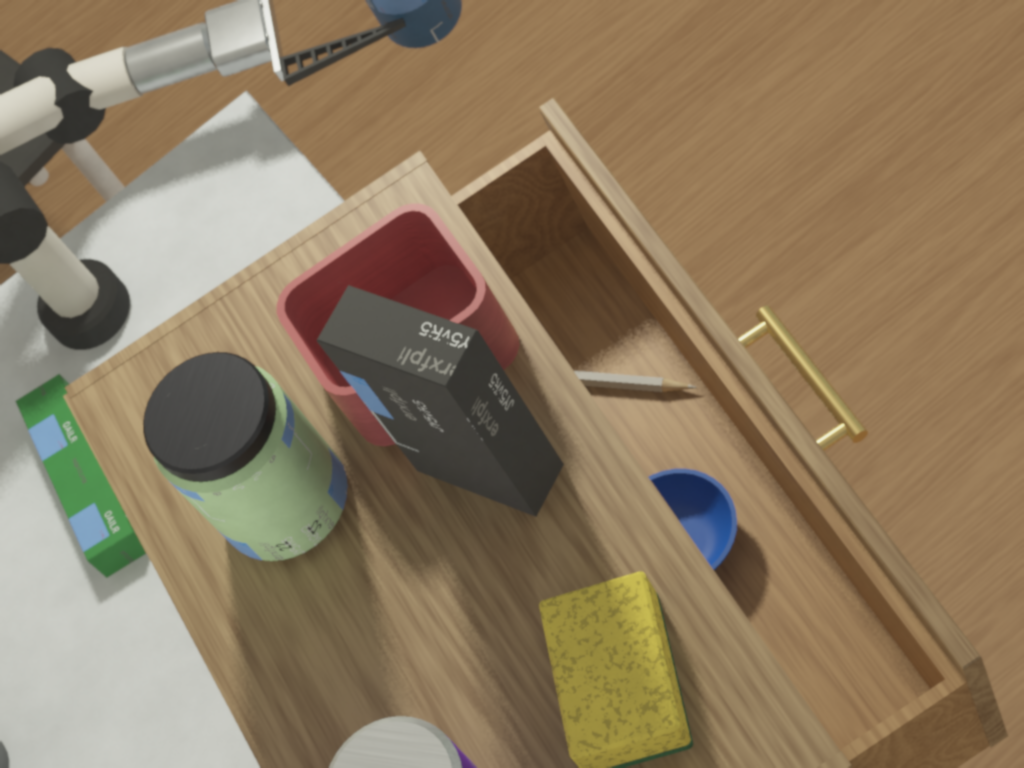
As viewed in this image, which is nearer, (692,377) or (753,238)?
(692,377)

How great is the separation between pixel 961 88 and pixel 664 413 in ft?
4.822

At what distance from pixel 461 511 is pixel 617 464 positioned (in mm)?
95

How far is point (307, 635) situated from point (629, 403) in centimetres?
29.1

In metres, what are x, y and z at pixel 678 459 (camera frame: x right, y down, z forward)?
(0.106, 0.048, 1.484)

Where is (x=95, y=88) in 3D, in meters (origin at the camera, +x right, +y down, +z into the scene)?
(-0.361, -0.256, 2.018)

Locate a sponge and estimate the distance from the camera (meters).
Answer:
(615, 674), 1.238 meters

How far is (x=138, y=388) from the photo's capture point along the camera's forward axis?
1458mm

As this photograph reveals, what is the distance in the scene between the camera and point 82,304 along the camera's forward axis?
2.013 metres

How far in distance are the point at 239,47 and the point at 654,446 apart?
2.237ft

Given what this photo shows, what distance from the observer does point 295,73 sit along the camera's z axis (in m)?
1.981

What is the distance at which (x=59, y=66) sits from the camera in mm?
2027

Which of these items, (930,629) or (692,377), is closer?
(930,629)

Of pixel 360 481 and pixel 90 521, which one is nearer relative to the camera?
pixel 360 481

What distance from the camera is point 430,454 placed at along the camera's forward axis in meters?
1.323

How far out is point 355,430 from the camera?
1.396 m

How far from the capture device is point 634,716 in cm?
122.4

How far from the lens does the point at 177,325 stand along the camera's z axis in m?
1.471
